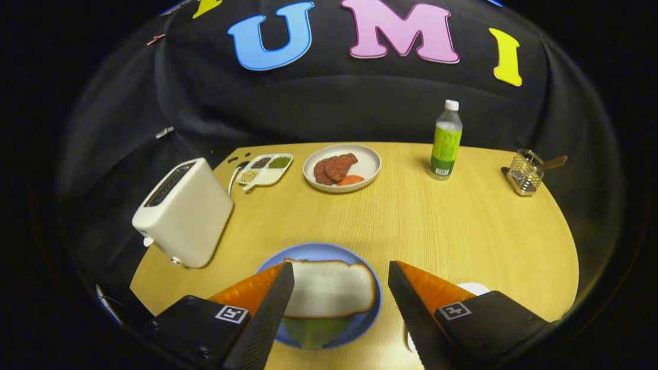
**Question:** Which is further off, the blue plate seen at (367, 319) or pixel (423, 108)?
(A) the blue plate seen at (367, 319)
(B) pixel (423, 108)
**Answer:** B

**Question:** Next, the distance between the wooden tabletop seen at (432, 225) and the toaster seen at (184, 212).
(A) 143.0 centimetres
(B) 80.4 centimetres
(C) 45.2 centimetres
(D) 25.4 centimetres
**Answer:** C

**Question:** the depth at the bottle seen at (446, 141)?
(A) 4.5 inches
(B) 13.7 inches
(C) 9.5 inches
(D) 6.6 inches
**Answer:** B

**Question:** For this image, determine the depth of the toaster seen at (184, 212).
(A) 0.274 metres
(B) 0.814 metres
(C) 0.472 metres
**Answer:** A

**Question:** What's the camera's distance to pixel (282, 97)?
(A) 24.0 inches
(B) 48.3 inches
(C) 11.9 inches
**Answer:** A

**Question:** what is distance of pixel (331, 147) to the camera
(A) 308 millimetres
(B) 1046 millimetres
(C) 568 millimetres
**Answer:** C

